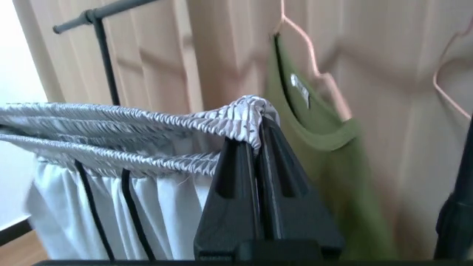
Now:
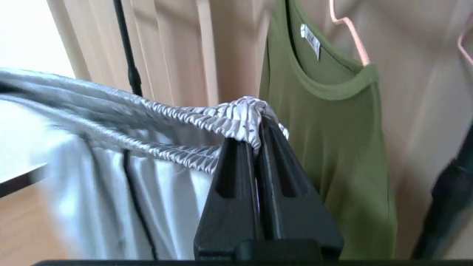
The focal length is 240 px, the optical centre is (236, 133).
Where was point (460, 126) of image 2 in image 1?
[444, 158]
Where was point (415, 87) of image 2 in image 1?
[398, 123]
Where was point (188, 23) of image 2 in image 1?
[173, 70]
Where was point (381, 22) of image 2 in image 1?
[359, 66]
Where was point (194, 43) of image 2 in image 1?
[180, 89]
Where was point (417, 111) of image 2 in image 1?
[403, 146]
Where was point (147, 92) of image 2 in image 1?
hidden
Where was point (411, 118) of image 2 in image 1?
[398, 153]
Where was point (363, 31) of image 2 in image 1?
[343, 74]
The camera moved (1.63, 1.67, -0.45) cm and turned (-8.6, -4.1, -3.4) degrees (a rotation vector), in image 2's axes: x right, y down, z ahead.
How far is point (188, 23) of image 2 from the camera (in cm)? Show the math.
Match in image 1: (173, 70)
Lens distortion: small
Corrected for the turn = (173, 70) rotated by (8.6, 4.1, 3.4) degrees = (193, 28)
Parallax in x = 193 - 188 = 5 px, too small to triangulate
Depth by eye: about 59.5 cm
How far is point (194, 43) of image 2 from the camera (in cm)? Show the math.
Match in image 1: (180, 89)
Lens distortion: small
Corrected for the turn = (180, 89) rotated by (8.6, 4.1, 3.4) degrees = (200, 48)
Parallax in x = 200 - 194 = 6 px, too small to triangulate
Depth by eye: about 62.2 cm
